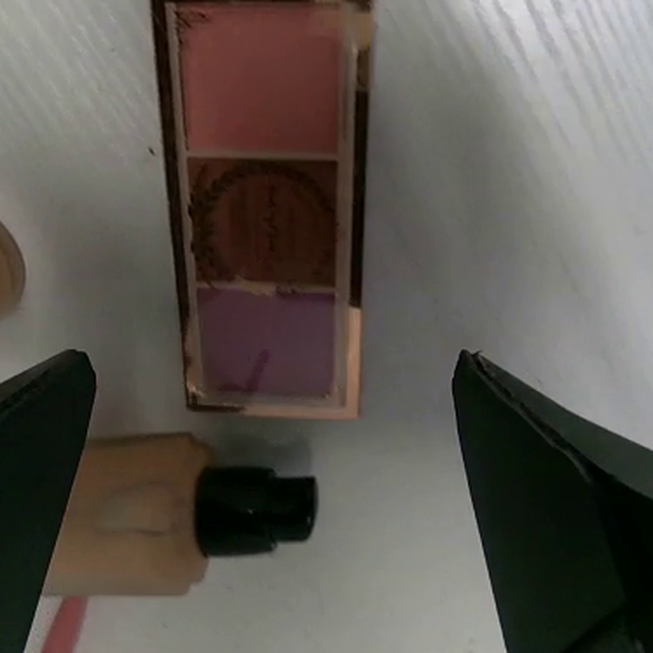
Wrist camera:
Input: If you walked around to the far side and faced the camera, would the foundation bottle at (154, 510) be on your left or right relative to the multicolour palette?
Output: right
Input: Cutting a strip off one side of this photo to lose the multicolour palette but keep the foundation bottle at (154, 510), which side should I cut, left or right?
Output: right
